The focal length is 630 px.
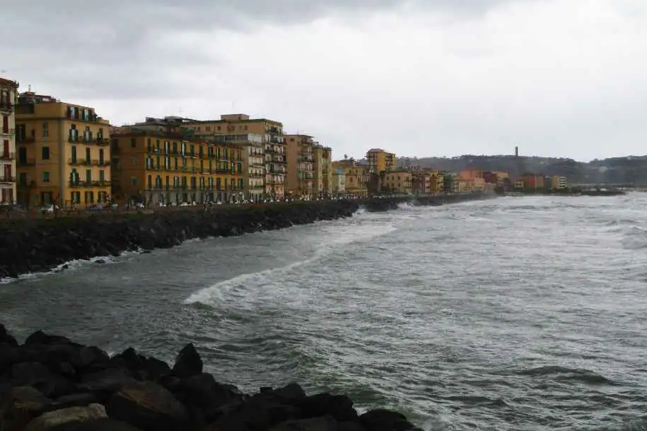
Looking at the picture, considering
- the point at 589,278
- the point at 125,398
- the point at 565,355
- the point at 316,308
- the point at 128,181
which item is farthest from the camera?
the point at 128,181

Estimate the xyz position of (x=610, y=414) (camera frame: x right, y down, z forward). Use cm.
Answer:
(485, 336, 1051)

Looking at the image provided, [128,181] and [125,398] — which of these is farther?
[128,181]

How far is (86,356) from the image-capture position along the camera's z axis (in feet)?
38.1

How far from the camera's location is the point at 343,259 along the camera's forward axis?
35031 mm

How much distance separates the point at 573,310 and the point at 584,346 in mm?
4584

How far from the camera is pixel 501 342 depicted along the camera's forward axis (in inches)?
592

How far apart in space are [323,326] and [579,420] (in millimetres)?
7926

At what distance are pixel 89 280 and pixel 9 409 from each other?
18.9 m

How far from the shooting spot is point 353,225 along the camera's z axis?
242 feet

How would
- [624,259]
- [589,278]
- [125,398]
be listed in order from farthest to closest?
1. [624,259]
2. [589,278]
3. [125,398]

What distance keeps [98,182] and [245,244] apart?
25.6m

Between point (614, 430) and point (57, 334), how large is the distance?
43.6 feet

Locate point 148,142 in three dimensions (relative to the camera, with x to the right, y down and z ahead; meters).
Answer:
(-20.40, -8.51, 74.28)

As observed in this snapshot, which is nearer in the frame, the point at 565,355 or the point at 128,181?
the point at 565,355

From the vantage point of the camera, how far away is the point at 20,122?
59.4 m

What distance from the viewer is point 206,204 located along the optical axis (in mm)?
69439

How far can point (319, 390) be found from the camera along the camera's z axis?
11.8m

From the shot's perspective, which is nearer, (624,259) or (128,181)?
(624,259)

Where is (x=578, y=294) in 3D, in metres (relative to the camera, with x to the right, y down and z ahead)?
(8.97, 2.79, 21.82)

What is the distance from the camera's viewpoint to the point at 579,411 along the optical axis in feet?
35.1

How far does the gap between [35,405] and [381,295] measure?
14726 millimetres

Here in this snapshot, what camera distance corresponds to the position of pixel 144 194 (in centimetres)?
7364
